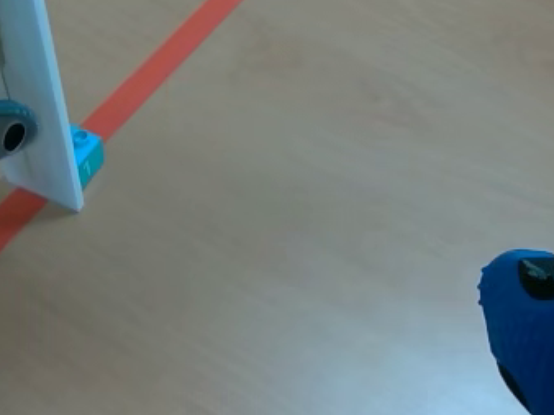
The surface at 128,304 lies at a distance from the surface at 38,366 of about 52 millimeters.
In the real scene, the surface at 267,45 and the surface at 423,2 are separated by 129 millimeters, point to point.
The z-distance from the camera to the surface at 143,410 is 291 millimeters.
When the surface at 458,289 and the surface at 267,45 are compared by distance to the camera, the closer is the surface at 458,289.
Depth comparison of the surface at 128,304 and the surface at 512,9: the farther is the surface at 512,9.
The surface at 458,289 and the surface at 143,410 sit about 175 millimeters from each other.
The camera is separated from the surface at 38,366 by 299 millimeters.
